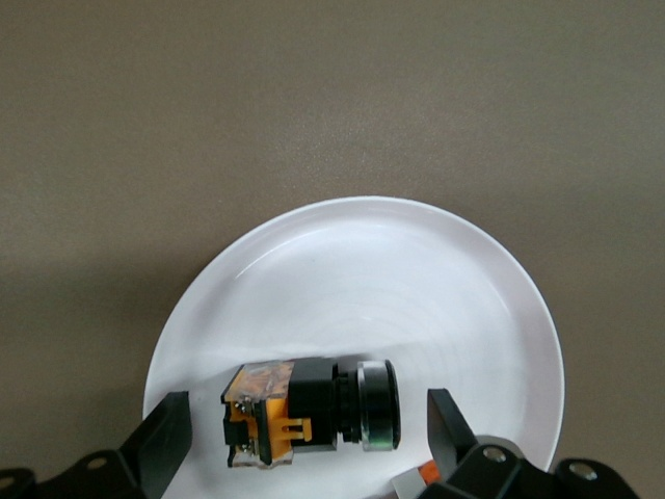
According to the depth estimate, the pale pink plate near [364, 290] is 18.3 centimetres from the camera.
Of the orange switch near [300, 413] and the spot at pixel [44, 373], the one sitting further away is the spot at pixel [44, 373].
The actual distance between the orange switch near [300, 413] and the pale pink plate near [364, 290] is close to 6.1 centimetres.
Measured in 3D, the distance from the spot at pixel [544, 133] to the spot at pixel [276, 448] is 18.5 centimetres.
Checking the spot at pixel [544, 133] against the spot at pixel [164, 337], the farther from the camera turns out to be the spot at pixel [544, 133].
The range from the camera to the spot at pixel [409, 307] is 18.7 centimetres.
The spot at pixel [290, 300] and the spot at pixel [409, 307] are 5.5 centimetres apart.
